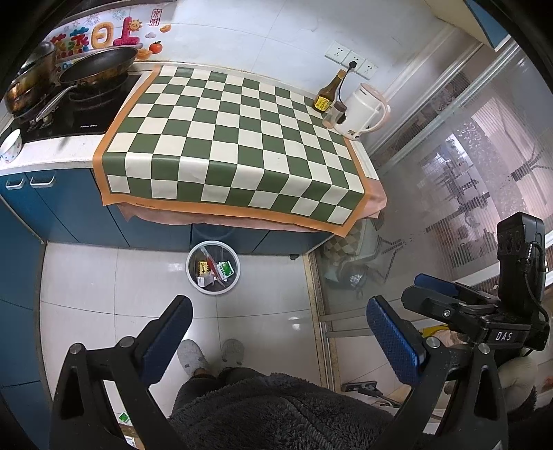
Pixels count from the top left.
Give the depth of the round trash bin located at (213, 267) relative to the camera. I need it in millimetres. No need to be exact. 979mm
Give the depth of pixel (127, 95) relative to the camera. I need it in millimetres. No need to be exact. 462mm
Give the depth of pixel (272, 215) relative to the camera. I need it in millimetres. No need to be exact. 711mm
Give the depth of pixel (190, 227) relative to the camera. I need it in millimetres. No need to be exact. 823mm
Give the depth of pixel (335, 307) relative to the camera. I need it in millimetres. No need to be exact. 1237mm
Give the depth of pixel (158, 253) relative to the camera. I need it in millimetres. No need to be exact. 1066mm
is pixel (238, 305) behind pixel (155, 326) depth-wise yes
